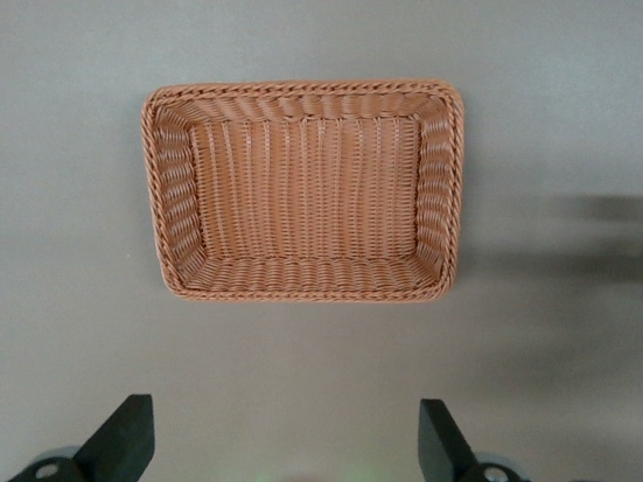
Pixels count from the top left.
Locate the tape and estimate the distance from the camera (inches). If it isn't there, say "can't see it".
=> can't see it
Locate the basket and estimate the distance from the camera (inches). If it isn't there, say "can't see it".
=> (302, 190), 22.2 inches
